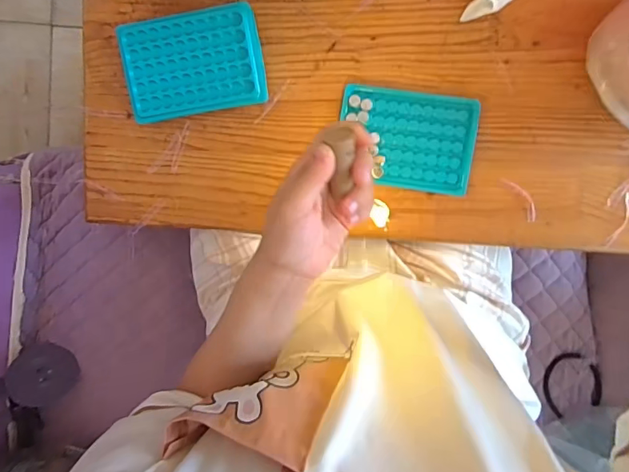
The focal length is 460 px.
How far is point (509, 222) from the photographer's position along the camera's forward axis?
47.7 centimetres

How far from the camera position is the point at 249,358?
386 millimetres

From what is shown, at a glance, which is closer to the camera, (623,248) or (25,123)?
(623,248)

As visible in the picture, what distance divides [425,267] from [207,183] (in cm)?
24.9

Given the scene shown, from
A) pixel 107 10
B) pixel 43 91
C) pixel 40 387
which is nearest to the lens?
pixel 107 10

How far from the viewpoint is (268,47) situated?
0.450 metres

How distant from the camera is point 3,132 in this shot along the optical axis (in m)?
1.001

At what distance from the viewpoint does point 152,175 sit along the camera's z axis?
471 millimetres

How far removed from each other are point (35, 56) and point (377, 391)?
3.528 ft

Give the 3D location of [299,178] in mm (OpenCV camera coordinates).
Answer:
(-11, -39, 298)

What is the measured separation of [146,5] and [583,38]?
432 mm

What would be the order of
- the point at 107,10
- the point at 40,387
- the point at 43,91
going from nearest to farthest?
1. the point at 107,10
2. the point at 40,387
3. the point at 43,91

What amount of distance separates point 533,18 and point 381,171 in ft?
0.674

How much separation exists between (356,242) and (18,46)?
965mm

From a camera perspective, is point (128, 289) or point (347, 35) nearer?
point (347, 35)

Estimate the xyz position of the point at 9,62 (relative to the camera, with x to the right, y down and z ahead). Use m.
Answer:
(-0.705, -0.404, 0.988)

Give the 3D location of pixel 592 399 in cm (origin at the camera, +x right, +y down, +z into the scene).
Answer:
(34.9, 20.1, 62.5)

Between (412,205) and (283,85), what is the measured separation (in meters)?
0.181

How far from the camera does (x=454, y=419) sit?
32.3 cm

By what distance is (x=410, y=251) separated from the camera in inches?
20.03

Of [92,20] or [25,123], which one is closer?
[92,20]

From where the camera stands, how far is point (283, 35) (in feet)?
1.460

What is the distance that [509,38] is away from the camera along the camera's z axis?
438mm
